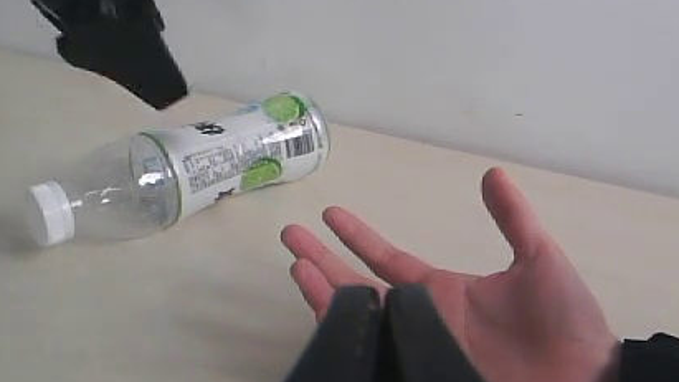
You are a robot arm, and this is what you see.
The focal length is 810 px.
Is the bottle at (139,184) less than 1.3 inches wide? Return JSON. -> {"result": false}
The palm remains still. In the picture, must the bottle travel down or up to get to it? Return JSON. -> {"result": "down"}
Is the palm on the right-hand or left-hand side of the bottle in this picture? Return JSON. -> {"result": "right"}
Seen from the camera, does the palm have to move closer or farther to get over to the bottle? Return JSON. -> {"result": "farther"}
